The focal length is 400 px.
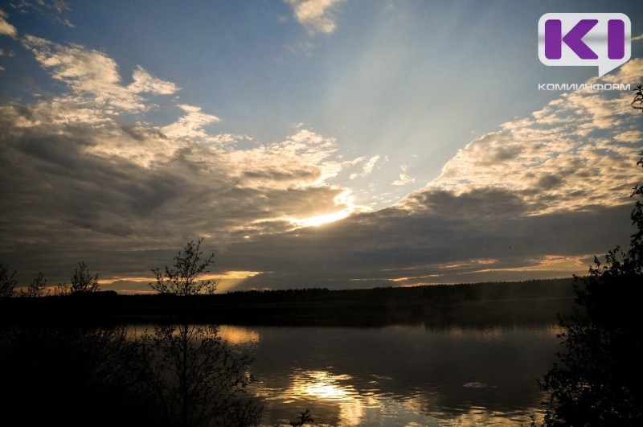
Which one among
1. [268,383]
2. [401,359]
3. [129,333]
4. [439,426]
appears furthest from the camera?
[129,333]

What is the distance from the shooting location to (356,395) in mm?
37000

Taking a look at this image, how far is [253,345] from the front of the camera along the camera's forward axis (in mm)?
67500

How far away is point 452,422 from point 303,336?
172 feet

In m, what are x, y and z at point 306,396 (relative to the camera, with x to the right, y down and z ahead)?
(-1.36, 16.63, 36.62)

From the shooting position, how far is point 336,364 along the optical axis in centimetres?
5159

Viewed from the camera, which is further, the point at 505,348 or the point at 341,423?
the point at 505,348

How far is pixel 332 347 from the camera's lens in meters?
64.0

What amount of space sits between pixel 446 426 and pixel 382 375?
17794 mm

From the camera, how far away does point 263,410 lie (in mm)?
31344

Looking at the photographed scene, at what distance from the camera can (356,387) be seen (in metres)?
40.0

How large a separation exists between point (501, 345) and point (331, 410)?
41.4 meters

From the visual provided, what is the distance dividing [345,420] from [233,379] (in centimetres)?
1836

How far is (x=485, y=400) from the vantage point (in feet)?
112

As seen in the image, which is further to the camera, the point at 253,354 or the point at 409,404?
the point at 253,354

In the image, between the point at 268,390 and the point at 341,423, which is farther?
the point at 268,390

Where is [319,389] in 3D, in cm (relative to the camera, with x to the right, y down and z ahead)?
(-20, 1717, 3919)

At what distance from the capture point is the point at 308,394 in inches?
1465

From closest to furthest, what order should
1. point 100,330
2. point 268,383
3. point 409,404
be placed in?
point 100,330
point 409,404
point 268,383

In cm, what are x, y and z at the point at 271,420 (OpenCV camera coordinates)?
(-365, 1502, 2920)

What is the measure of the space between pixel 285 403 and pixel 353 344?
114ft

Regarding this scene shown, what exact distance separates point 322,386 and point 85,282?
90.0ft

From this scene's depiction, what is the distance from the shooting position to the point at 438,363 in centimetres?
5075
